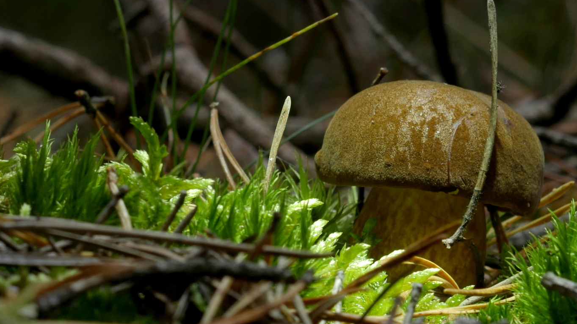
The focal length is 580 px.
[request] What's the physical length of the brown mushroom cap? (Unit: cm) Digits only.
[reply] 5.4
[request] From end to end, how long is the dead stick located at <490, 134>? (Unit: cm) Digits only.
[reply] 5.5
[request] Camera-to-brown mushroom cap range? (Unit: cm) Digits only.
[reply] 14.1
